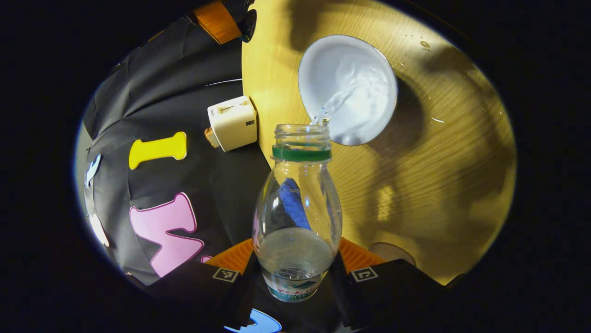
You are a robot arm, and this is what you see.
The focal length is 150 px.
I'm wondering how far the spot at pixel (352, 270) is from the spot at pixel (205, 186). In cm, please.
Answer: I get 48.6 cm.
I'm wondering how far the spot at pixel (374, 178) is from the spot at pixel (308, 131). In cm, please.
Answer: I get 12.7 cm.
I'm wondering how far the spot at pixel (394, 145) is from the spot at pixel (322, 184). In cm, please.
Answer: I get 9.8 cm.
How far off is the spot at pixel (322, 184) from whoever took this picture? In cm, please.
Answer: About 8.4 cm.
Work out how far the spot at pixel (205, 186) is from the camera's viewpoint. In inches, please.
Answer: Somewhere near 16.5 in.
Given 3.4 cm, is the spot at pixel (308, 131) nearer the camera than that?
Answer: no
